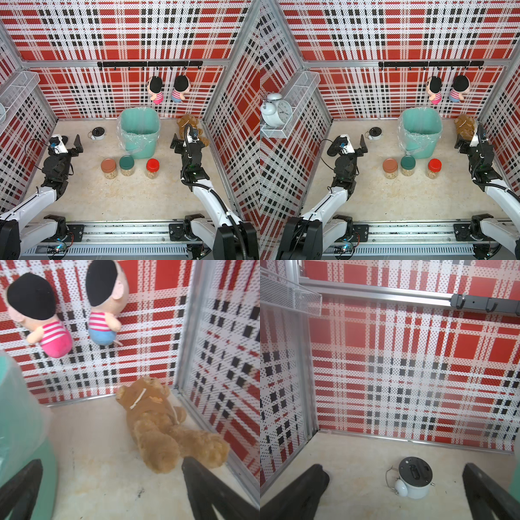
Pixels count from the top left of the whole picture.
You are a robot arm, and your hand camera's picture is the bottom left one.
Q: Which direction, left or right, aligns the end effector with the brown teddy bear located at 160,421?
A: Right
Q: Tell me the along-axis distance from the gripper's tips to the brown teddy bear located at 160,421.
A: About 20.6 cm
